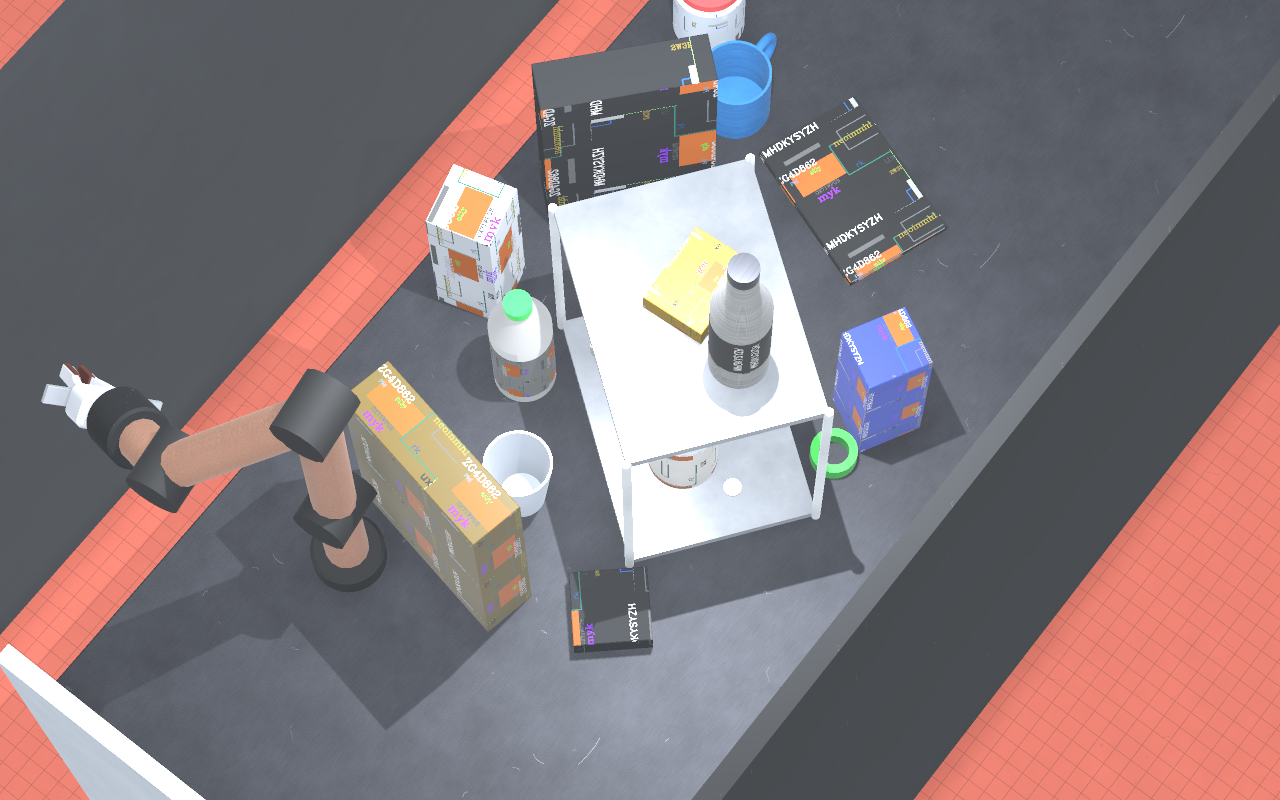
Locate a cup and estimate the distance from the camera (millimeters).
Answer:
[521, 468], 3540 millimeters

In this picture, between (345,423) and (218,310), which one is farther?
(218,310)

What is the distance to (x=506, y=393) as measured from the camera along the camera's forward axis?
3575 mm

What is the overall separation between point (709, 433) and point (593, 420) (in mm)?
349

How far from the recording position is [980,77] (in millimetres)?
3712

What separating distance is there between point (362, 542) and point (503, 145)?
4.076 ft

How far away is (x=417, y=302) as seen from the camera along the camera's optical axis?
3.623 metres

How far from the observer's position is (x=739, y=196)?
3321 millimetres

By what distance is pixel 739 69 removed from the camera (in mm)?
3694

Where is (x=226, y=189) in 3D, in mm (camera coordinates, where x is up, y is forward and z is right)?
(254, 4054, -499)

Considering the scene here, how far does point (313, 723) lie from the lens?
346.1 centimetres

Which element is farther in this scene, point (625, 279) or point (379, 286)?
point (379, 286)

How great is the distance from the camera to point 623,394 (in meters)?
3.249

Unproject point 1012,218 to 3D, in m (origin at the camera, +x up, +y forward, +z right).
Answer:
(0.197, 3.653, 0.405)

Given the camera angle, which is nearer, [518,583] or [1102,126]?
[518,583]

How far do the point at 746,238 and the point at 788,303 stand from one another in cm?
8.0

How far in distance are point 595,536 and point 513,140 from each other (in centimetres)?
116.9

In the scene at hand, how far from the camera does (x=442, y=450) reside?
3254 mm
